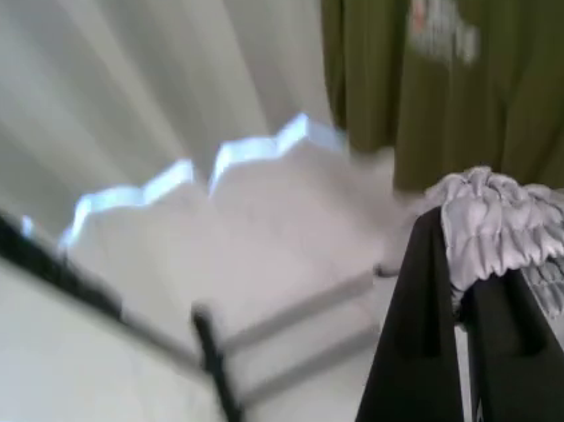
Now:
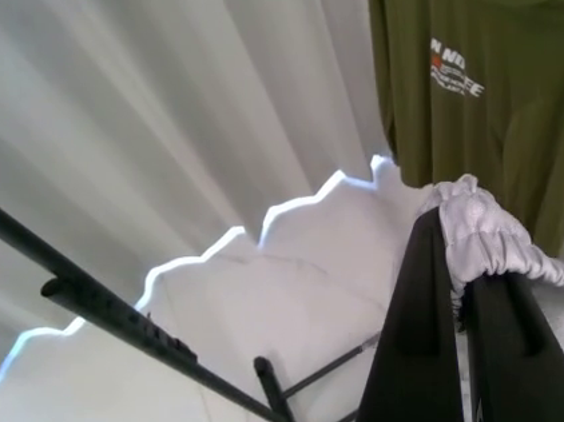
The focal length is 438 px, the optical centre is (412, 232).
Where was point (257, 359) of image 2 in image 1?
[195, 314]
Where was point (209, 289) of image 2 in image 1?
[147, 231]
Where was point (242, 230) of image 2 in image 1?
[189, 167]
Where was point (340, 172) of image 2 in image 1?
[303, 119]
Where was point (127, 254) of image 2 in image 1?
[54, 183]
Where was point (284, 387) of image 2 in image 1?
[220, 345]
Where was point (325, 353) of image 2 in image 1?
[268, 312]
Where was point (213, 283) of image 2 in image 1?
[152, 226]
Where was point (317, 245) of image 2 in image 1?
[271, 198]
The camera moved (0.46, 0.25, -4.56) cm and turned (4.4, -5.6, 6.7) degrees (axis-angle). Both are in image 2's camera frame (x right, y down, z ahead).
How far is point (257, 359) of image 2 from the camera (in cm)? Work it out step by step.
Match in image 1: (195, 314)
Lens distortion: small
With the camera's turn undone = (195, 314) rotated by (-4.4, 5.6, -6.7) degrees = (255, 367)
Shift in y = 367 − 359 = 8 px, too small to triangulate
Depth ≈ 114.0 cm
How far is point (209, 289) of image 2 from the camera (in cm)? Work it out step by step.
Match in image 1: (147, 231)
Lens distortion: small
With the camera's turn undone = (147, 231) rotated by (-4.4, 5.6, -6.7) degrees = (205, 291)
Shift in x = 205 − 209 = -4 px, too small to triangulate
Depth ≈ 132.7 cm
